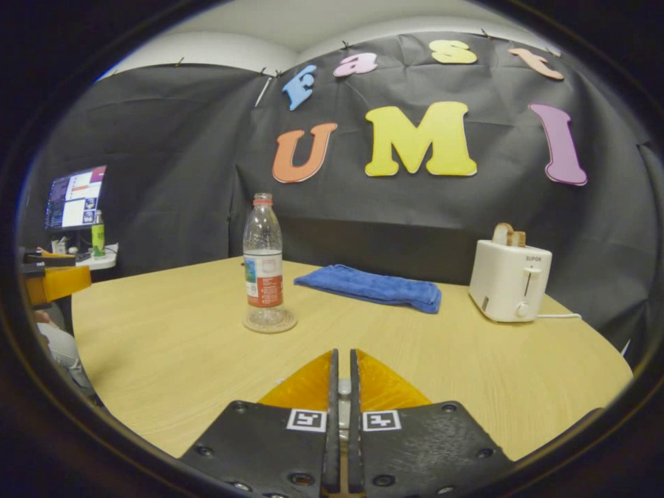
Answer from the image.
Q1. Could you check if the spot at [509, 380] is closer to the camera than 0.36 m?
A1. yes

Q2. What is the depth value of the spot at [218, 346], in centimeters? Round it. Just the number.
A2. 25

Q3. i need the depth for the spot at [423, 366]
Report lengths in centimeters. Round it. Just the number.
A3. 23

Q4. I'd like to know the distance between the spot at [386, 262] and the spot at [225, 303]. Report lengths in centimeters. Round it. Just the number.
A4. 49

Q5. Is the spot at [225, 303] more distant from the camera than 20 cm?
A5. yes

